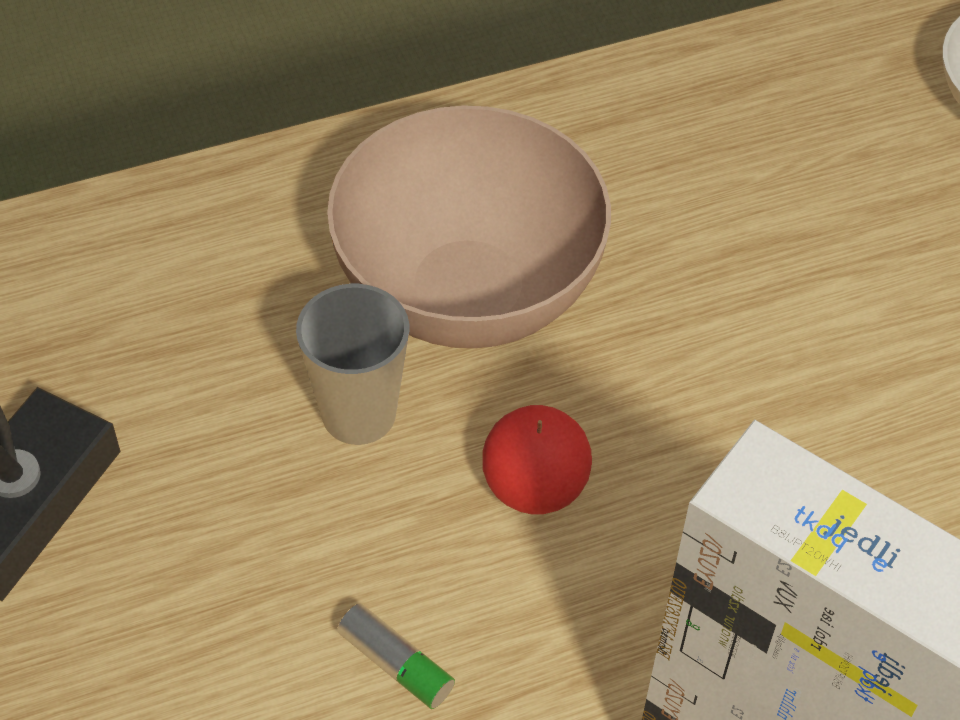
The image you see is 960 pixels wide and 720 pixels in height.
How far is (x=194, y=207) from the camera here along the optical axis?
1.167 metres

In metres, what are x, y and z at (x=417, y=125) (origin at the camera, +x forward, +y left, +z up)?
(1.119, 0.040, 0.151)

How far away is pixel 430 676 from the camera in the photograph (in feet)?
3.103

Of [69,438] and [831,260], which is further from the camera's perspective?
[831,260]

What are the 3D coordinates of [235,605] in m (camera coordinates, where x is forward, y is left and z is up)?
(0.993, 0.139, -0.140)

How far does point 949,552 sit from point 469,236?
51.6cm

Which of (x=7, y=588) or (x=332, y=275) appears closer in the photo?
(x=7, y=588)

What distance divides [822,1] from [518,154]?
310 mm

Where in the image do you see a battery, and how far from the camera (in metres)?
[396,656], 0.953 metres

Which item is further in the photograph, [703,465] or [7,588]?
[703,465]

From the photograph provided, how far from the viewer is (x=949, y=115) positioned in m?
1.228

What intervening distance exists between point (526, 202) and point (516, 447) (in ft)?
0.708

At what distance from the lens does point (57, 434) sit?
101.8 cm

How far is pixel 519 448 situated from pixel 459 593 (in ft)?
0.298

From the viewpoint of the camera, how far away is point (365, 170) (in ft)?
3.646

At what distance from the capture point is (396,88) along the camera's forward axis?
2453 mm

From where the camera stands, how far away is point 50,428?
3.346 ft

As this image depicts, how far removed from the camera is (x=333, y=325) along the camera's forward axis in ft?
3.396
